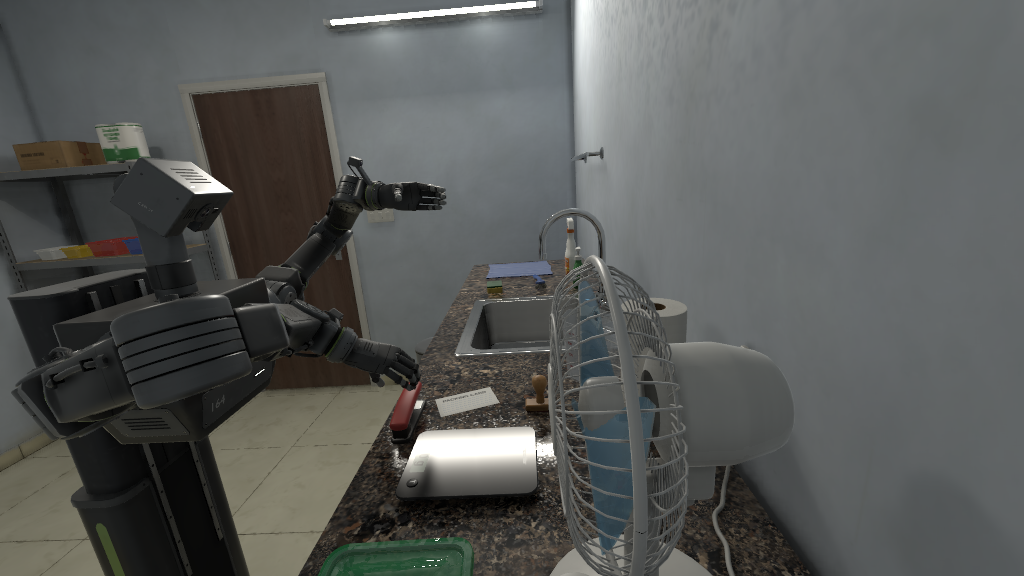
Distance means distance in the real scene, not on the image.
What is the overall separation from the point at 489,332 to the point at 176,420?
41.35 inches

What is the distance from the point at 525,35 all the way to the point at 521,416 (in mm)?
2275

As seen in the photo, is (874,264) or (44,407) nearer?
(874,264)

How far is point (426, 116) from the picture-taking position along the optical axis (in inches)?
97.19

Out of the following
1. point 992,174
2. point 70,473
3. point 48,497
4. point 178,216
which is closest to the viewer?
point 992,174

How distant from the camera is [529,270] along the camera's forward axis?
208.7 cm

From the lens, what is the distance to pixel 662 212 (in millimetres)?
954

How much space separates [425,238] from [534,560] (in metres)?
2.324

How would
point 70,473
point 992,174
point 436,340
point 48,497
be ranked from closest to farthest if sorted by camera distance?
point 992,174 → point 436,340 → point 48,497 → point 70,473

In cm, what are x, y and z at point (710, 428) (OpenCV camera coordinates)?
(15.0, 10.6, 31.0)

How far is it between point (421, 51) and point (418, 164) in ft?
2.067

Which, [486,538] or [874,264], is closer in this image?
[874,264]

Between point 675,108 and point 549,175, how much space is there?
173.6 cm

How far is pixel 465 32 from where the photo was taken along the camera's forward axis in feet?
7.692

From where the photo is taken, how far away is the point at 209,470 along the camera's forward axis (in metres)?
0.918

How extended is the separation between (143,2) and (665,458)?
11.476 ft

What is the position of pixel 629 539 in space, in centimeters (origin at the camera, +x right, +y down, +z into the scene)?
(11.2, 24.0, 39.2)

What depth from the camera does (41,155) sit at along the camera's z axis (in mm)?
2279

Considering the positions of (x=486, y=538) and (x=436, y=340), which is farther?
(x=436, y=340)

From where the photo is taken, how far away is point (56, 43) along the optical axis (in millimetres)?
2423

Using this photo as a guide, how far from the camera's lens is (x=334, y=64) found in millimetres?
2408

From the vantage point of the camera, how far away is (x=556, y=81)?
2397mm

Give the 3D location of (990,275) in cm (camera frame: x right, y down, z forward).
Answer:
(32.9, -0.9, 28.2)
